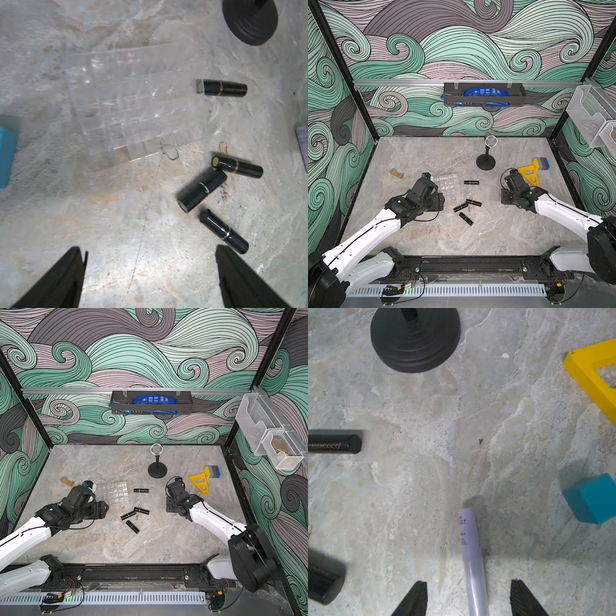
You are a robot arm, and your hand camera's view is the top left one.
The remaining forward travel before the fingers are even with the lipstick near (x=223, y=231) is 4.0 inches.
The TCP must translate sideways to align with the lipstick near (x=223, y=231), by 3.9 inches right.
